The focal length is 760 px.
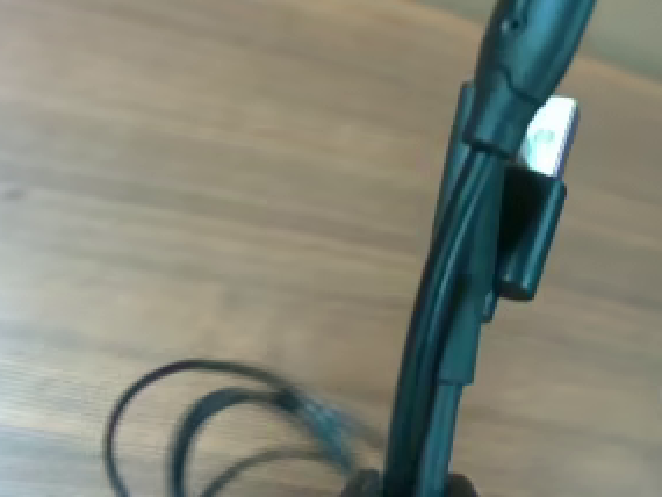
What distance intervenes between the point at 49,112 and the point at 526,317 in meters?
0.32

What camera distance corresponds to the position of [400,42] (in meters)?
0.57

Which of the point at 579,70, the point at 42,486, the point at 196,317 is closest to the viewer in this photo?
the point at 42,486

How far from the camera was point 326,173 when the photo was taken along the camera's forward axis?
0.50 metres

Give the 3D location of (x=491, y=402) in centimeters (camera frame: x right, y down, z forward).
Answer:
(9.6, 9.2, 44.3)

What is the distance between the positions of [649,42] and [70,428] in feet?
1.70

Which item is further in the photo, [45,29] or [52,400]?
[45,29]

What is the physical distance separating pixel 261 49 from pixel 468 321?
477 millimetres

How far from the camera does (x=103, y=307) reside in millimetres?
421

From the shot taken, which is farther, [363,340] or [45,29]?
[45,29]

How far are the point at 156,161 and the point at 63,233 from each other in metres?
0.07

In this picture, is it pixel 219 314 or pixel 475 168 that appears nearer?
pixel 475 168

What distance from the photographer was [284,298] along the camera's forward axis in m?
0.45

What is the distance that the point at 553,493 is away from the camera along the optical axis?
424mm

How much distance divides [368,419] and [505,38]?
1.174ft

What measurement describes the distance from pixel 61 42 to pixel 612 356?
408 mm

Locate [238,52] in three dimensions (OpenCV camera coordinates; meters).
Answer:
(-0.062, -0.135, 0.530)

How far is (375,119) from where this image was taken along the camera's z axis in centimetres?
52.8

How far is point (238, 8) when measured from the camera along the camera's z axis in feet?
1.80

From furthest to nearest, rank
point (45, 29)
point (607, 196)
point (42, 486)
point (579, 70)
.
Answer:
point (579, 70) > point (607, 196) > point (45, 29) > point (42, 486)

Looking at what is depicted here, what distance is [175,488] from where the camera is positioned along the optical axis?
384 mm

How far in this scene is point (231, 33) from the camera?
537 mm

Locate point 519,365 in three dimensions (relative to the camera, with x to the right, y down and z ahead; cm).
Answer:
(11.8, 7.3, 45.9)
